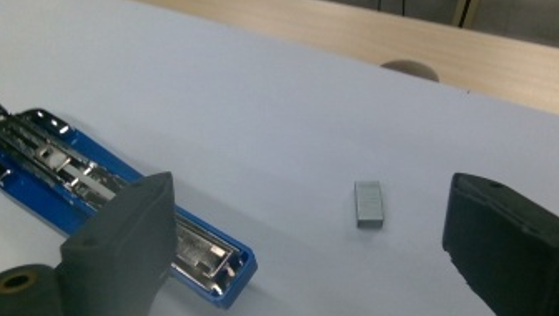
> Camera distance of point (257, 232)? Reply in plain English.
I'd estimate 188mm.
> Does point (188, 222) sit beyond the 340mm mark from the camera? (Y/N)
N
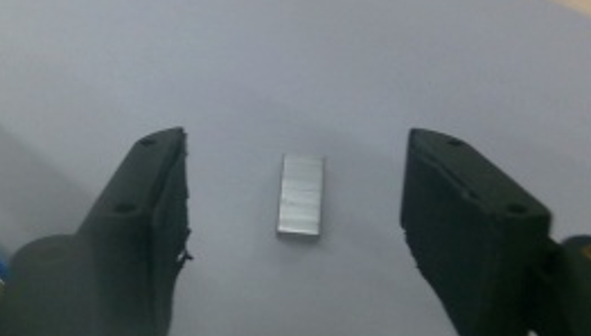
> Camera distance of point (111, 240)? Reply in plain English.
I'd estimate 69mm.
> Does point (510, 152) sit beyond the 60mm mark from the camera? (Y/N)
Y
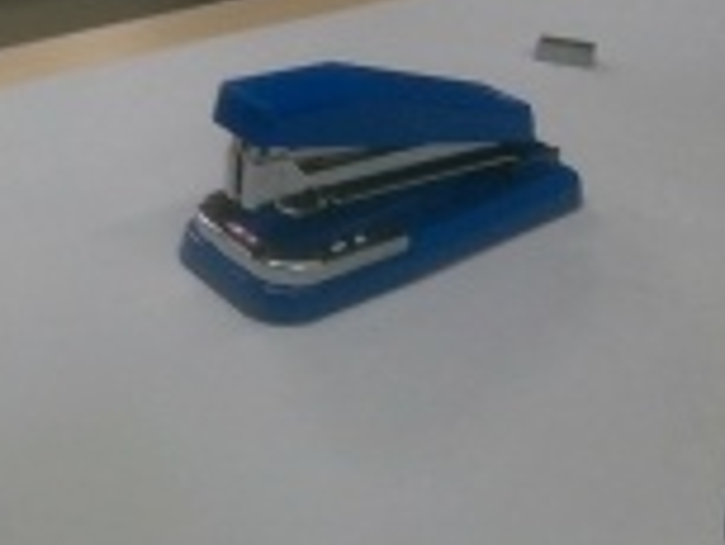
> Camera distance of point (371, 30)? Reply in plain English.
I'd estimate 508mm.
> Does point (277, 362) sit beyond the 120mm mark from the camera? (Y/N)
Y
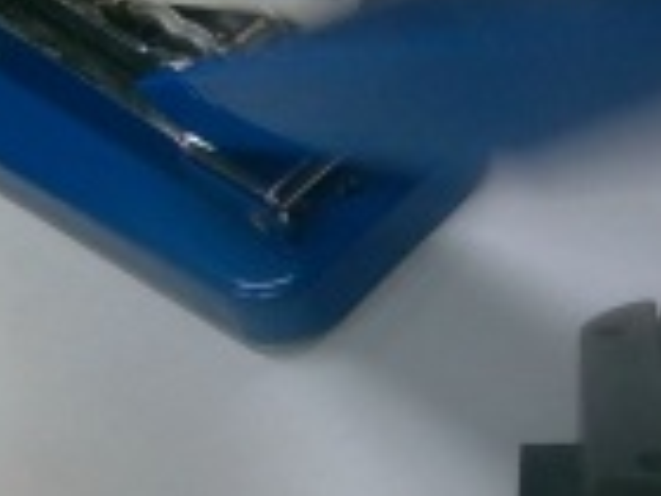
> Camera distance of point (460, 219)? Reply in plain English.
I'd estimate 158mm.
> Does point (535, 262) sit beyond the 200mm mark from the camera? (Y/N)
N
